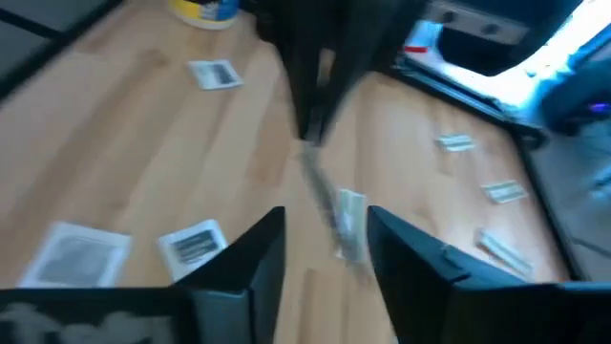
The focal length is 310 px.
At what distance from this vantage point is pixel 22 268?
22.5 centimetres

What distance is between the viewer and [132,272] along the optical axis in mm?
250

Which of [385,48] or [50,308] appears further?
[385,48]

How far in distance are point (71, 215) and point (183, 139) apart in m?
0.127

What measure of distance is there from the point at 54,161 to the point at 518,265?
560mm

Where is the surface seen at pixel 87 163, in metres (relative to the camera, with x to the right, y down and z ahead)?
(-0.201, -0.006, 0.286)

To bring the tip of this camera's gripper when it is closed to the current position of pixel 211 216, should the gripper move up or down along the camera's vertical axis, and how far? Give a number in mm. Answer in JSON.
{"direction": "down", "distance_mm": 26}

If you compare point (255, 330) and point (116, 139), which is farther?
point (116, 139)

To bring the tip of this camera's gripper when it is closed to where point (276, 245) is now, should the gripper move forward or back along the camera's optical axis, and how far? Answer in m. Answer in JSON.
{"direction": "back", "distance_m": 0.022}

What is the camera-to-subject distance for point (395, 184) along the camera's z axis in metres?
0.429

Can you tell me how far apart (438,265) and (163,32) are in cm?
47.3

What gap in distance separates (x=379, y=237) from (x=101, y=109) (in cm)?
33.7

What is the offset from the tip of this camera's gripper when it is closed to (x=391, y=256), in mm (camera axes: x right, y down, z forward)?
(14, 6, -21)

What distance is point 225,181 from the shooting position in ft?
1.087

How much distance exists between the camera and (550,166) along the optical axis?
247.6cm

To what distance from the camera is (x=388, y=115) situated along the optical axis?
1.703 feet

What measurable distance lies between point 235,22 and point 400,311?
20.70 inches

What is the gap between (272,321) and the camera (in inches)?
3.28

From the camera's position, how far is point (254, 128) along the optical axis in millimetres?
390

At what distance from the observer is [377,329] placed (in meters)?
0.301

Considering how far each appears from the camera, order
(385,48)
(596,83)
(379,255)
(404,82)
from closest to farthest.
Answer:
(379,255)
(385,48)
(404,82)
(596,83)

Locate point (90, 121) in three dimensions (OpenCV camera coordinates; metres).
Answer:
(-0.215, -0.049, 0.311)

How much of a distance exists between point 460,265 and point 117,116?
356mm

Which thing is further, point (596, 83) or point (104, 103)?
point (596, 83)

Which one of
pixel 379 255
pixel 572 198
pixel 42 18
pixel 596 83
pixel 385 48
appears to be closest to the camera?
pixel 379 255

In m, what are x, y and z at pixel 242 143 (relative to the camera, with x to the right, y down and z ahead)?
(-0.072, -0.032, 0.370)

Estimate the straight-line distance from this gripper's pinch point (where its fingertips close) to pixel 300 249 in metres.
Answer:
0.219
